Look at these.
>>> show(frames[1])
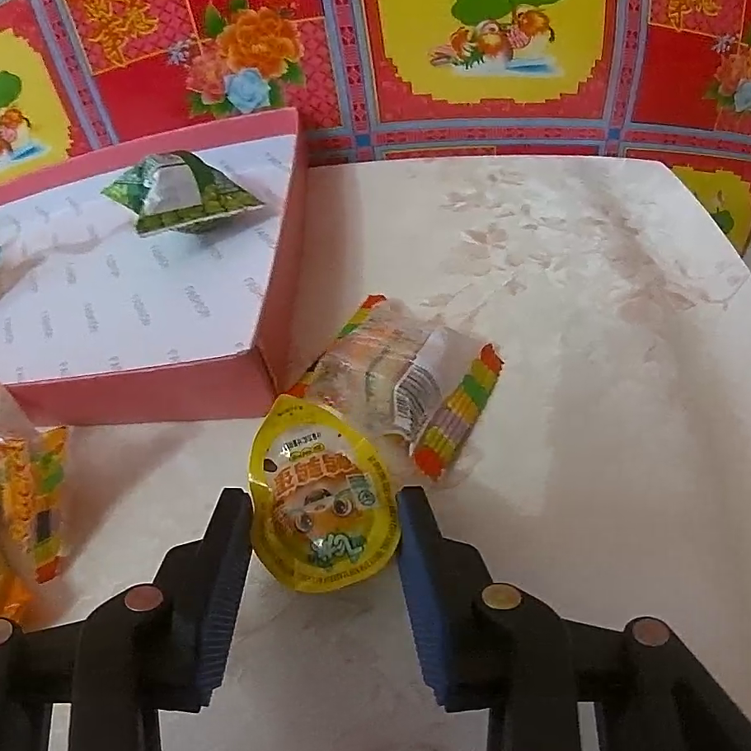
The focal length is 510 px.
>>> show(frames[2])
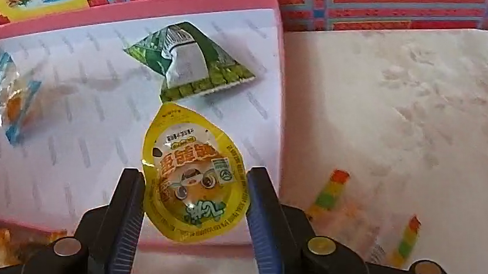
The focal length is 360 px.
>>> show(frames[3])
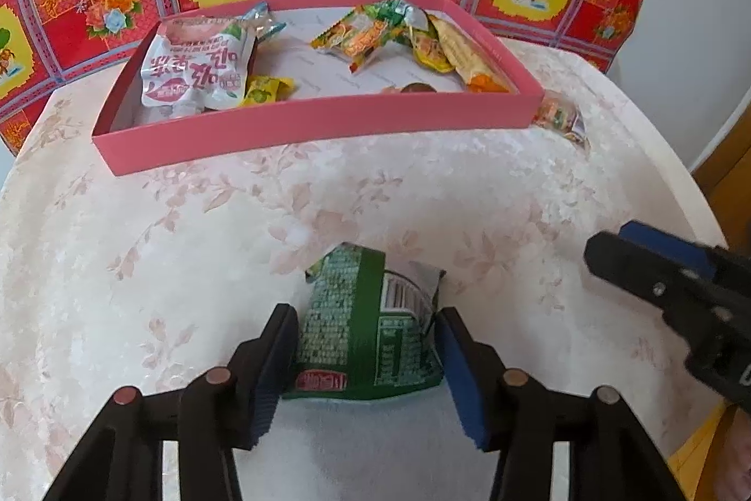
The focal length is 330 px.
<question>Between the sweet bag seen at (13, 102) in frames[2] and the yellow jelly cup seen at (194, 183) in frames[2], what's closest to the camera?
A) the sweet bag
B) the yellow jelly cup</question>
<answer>B)</answer>
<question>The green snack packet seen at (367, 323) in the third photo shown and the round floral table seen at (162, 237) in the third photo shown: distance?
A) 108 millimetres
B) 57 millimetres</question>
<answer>A)</answer>
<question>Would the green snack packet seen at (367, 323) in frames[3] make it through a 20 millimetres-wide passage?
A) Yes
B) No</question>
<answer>B)</answer>
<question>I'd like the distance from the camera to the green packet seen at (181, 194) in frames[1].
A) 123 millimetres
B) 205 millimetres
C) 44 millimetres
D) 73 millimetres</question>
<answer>B)</answer>
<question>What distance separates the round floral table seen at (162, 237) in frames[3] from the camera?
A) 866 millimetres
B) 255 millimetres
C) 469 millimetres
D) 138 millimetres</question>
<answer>D)</answer>
